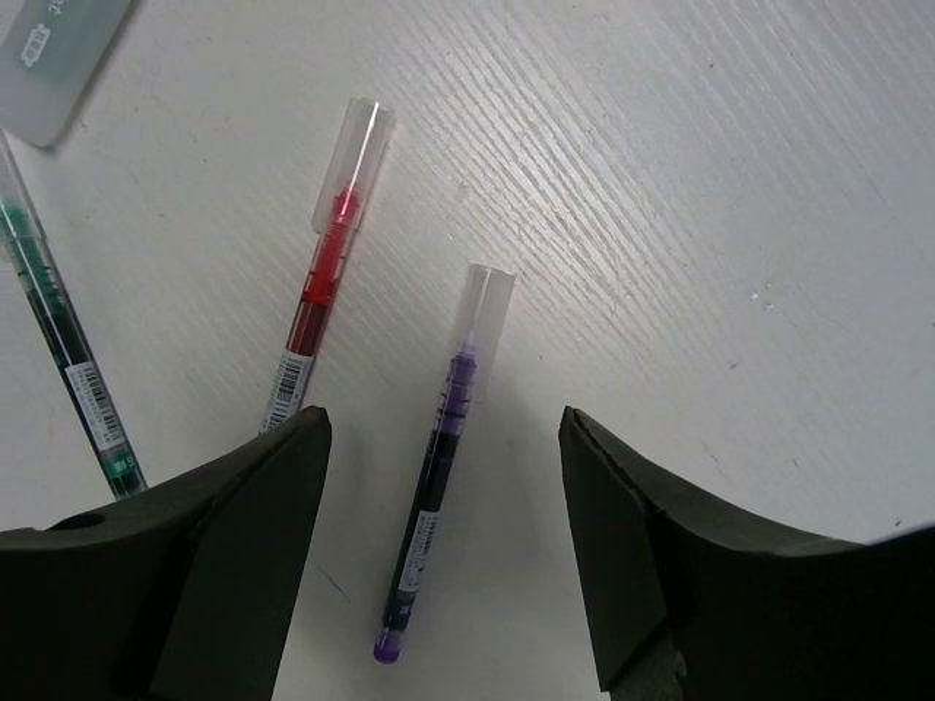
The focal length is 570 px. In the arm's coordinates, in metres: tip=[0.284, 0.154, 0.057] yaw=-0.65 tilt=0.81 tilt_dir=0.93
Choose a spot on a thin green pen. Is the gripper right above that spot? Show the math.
Thin green pen: at (21, 230)
Going straight down, the gripper lands at: (449, 400)
Gap right in the image ≈ -0.143 m
Gap up in the image ≈ 0.056 m
Image right, in the arm's axes = (cos(yaw), sin(yaw)) = (cos(-0.65), sin(-0.65)) = (0.796, -0.605)
Image up, in the arm's axes = (-sin(yaw), cos(yaw)) = (0.605, 0.796)
Move = gap right × image right + gap up × image up = -0.143 × (0.796, -0.605) + 0.056 × (0.605, 0.796) = (-0.080, 0.131) m
New position = tip + move = (0.284, 0.154) + (-0.080, 0.131) = (0.204, 0.285) m
Distance to move = √((-0.080)² + 0.131²) = 0.153 m
Lined up (within 0.02 m)? 0.153 ≥ 0.02, so no
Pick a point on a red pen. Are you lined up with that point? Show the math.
Red pen: at (368, 120)
Going straight down, the gripper lands at: (449, 400)
Gap right in the image ≈ -0.026 m
Gap up in the image ≈ 0.091 m
Image right, in the arm's axes = (cos(yaw), sin(yaw)) = (cos(-0.65), sin(-0.65)) = (0.796, -0.605)
Image up, in the arm's axes = (-sin(yaw), cos(yaw)) = (0.605, 0.796)
Move = gap right × image right + gap up × image up = -0.026 × (0.796, -0.605) + 0.091 × (0.605, 0.796) = (0.034, 0.088) m
New position = tip + move = (0.284, 0.154) + (0.034, 0.088) = (0.318, 0.242) m
Distance to move = √(0.034² + 0.088²) = 0.094 m
Lined up (within 0.02 m)? 0.094 ≥ 0.02, so no
